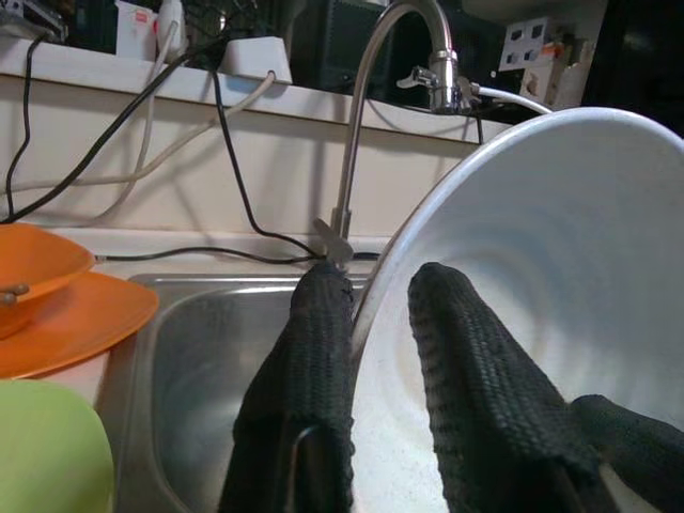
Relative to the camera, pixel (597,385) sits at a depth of 0.175 meters.
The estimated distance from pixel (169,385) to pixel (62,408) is 0.157 meters.
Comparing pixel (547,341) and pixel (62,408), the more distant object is pixel (62,408).
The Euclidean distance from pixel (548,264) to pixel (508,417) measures 0.125 meters.
